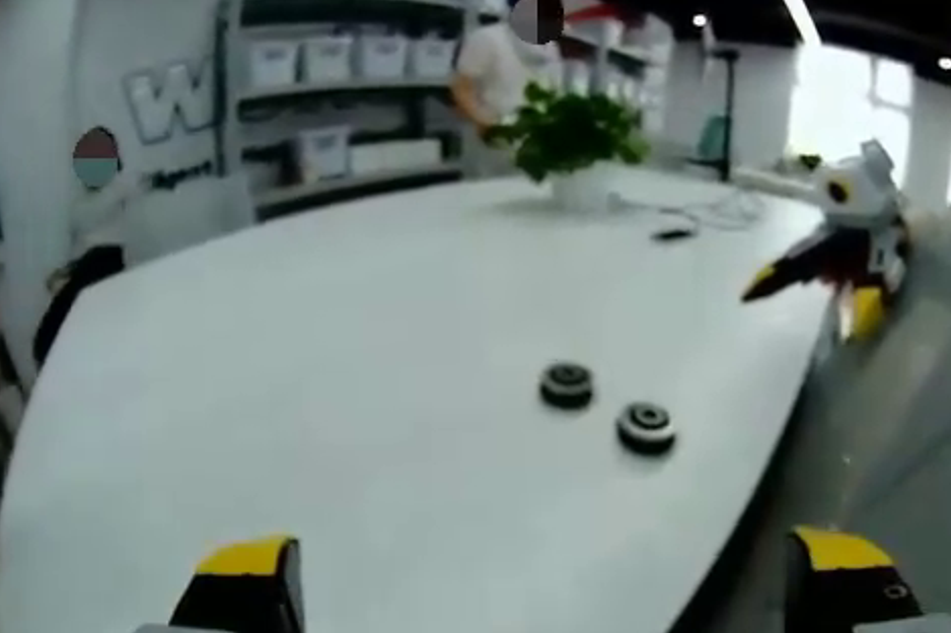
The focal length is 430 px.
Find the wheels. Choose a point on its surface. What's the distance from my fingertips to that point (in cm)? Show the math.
Where the fingertips would meet: at (548, 540), depth: about 11.6 cm
Wheels: at (566, 382), depth: about 32.9 cm
Ahead = object depth - fingertip depth = 32.9 - 11.6 = 21.3 cm
Right of the fingertips: about 2.0 cm
Down from the fingertips: about -2.5 cm
Total distance = sqrt(ahead^2 + right^2 + down^2) = sqrt(21.3^2 + 2.0^2 + (-2.5)^2) = 21.5 cm
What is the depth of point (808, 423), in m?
0.318
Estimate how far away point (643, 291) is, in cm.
55.0
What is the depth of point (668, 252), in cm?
72.3
